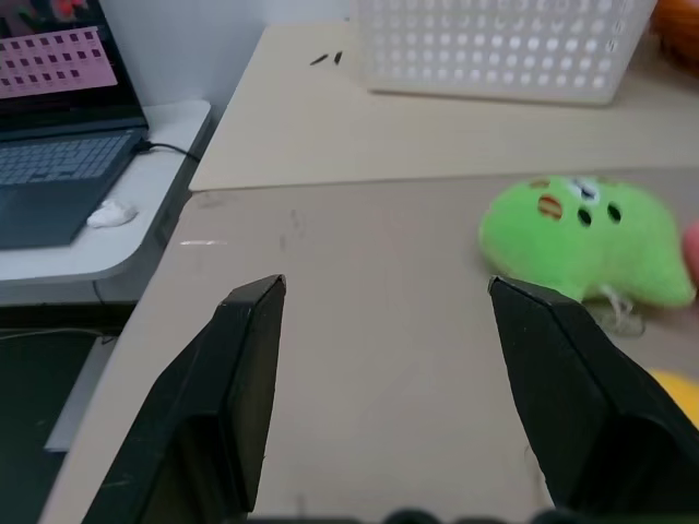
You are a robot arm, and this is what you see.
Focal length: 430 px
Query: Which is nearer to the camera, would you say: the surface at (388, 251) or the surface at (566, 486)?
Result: Going with the surface at (566, 486).
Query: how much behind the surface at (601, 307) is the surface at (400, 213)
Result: About 0.066 meters further away.
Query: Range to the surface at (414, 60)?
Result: Somewhere near 0.388 meters.
